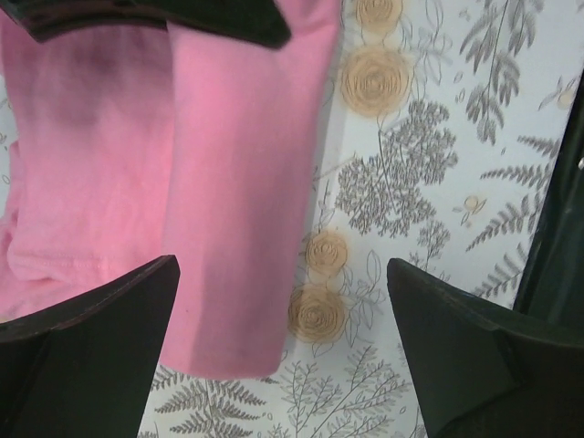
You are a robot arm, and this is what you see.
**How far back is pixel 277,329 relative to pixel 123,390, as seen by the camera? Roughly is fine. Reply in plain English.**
Approximately 10 centimetres.

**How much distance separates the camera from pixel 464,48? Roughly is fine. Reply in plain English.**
That's 20 centimetres.

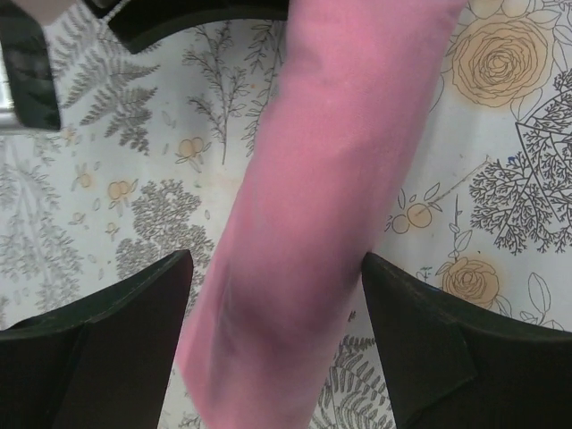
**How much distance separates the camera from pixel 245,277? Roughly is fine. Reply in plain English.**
That's 15 centimetres.

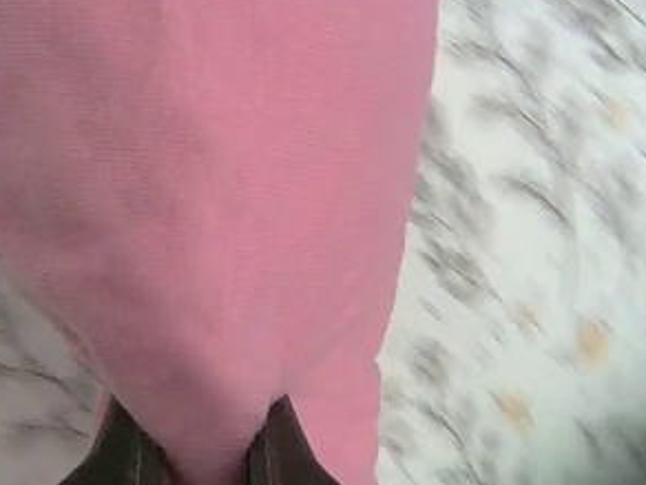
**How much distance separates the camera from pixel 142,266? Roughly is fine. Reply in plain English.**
That's 10 centimetres.

